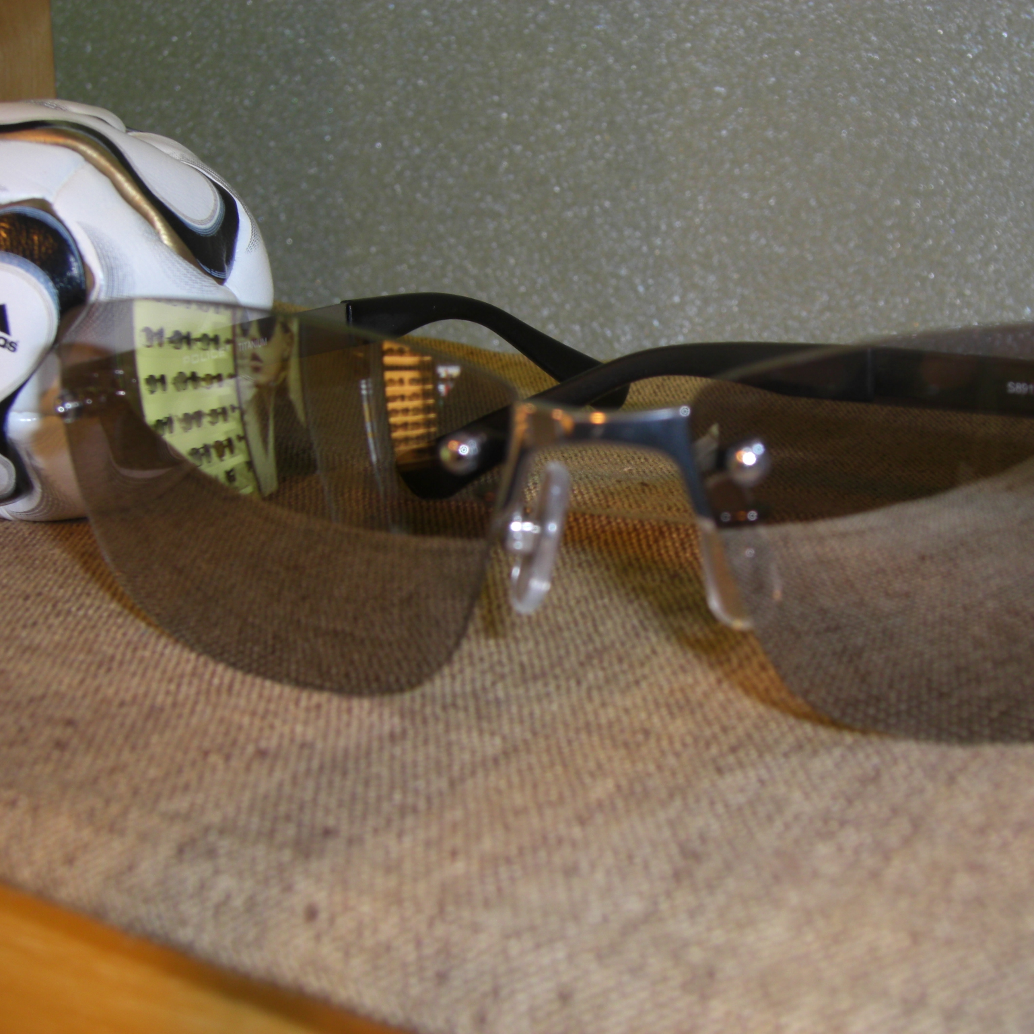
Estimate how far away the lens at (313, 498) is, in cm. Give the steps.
Edges: (59, 397), (517, 397)
Real span ≈ 4.7 cm
Span in the image = 517 − 59 = 458 px
Focal length ≈ 1510 px
Distance from the camera = focal length × real span ÷ span in the image = 1510 × 4.7 ÷ 458 = 15.5 cm
